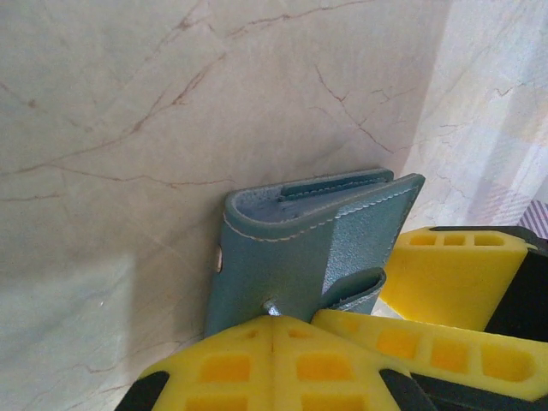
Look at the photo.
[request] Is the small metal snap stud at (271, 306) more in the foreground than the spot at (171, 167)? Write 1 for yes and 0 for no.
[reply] 0
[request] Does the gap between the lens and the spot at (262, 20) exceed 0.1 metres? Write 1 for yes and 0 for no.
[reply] 0
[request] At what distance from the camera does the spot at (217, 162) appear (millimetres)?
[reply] 73 millimetres.
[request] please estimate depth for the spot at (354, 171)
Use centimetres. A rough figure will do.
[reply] 11 centimetres.
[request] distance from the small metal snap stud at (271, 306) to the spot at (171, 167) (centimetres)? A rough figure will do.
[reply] 4 centimetres.
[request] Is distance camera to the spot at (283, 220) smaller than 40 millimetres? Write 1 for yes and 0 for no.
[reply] 0
